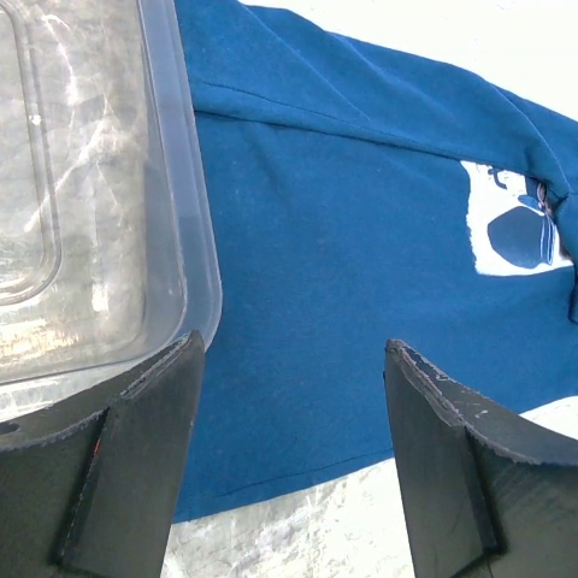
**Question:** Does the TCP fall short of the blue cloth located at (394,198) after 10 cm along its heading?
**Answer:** Yep

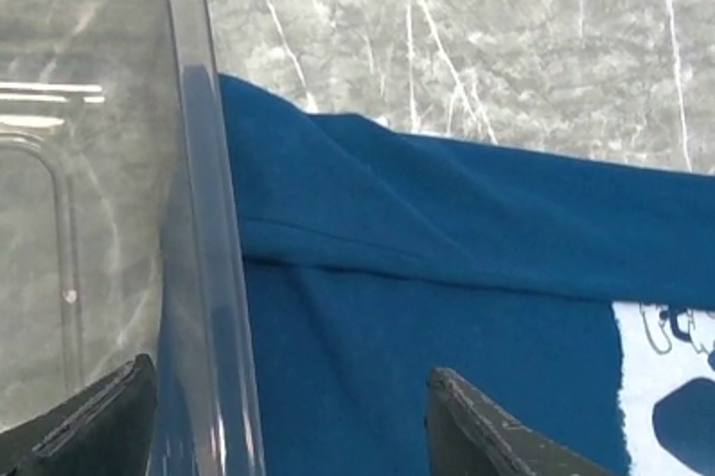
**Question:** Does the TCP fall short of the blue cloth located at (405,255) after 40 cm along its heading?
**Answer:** Nope

